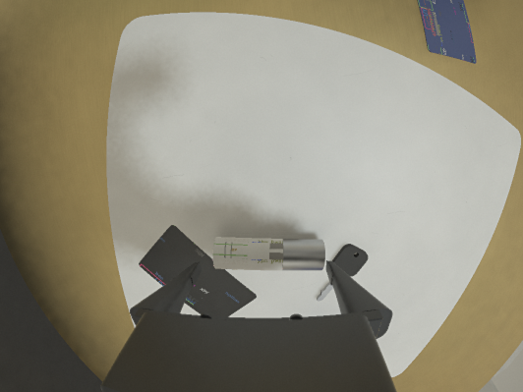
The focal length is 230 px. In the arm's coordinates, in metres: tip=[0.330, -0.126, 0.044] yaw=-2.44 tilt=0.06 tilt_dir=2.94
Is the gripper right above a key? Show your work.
Key: pixel (347, 264)
Spot straight below the gripper: (262, 266)
Error right in the picture ~ 0.061 m
Error up in the picture ~ -0.014 m
Picture right, in the arm's axes = (cos(yaw), sin(yaw)) = (cos(-2.44), sin(-2.44)) = (-0.764, -0.645)
Picture up, in the arm's axes = (-sin(yaw), cos(yaw)) = (0.645, -0.764)
Move = error right * picture right + error up * picture up = 0.061 * (-0.764, -0.645) + (-0.014) * (0.645, -0.764) = (-0.056, -0.029) m
Target = tip + move = (0.330, -0.126) + (-0.056, -0.029) = (0.274, -0.155) m
Length of the move = sqrt((-0.056)**2 + (-0.029)**2) = 0.063 m
Lined up (within 0.02 m)? 0.063 >= 0.02, so no
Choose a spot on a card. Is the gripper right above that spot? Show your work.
Card: pixel (210, 283)
Spot straight below the gripper: (262, 266)
Error right in the picture ~ -0.042 m
Error up in the picture ~ -0.028 m
Picture right, in the arm's axes = (cos(yaw), sin(yaw)) = (cos(-2.44), sin(-2.44)) = (-0.764, -0.645)
Picture up, in the arm's axes = (-sin(yaw), cos(yaw)) = (0.645, -0.764)
Move = error right * picture right + error up * picture up = -0.042 * (-0.764, -0.645) + (-0.028) * (0.645, -0.764) = (0.014, 0.048) m
Target = tip + move = (0.330, -0.126) + (0.014, 0.048) = (0.344, -0.078) m
Length of the move = sqrt(0.014**2 + 0.048**2) = 0.050 m
Lined up (within 0.02 m)? 0.050 >= 0.02, so no
